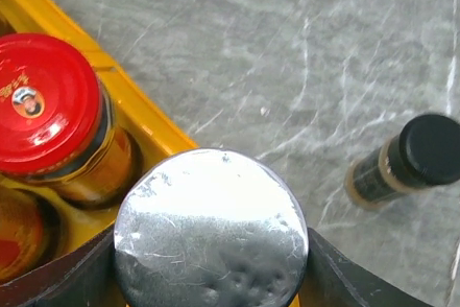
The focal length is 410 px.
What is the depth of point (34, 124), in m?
0.174
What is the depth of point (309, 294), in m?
0.126
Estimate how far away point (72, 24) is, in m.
0.297
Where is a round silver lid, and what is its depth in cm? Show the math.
Position in the image: (211, 232)
Edge pixels: (115, 247), (308, 247)
Apparent size = 308 − 115 = 193 px
Physical size ≈ 5.7 cm
Distance = focal length × physical size / apparent size = 410 × 5.7 / 193 = 12.1 cm
